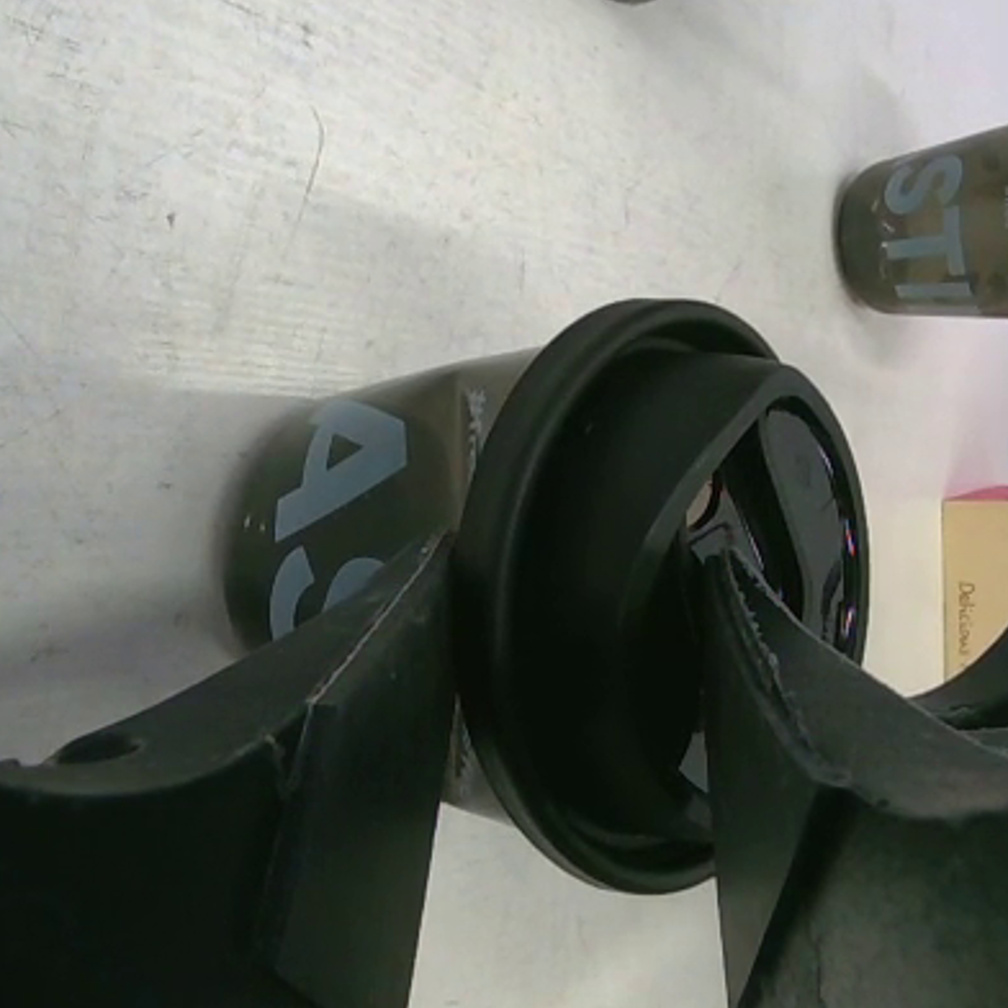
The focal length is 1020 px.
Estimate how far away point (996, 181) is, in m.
0.38
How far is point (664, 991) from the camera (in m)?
0.33
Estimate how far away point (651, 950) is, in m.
0.32
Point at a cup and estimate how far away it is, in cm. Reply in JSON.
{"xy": [983, 225], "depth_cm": 38.6}
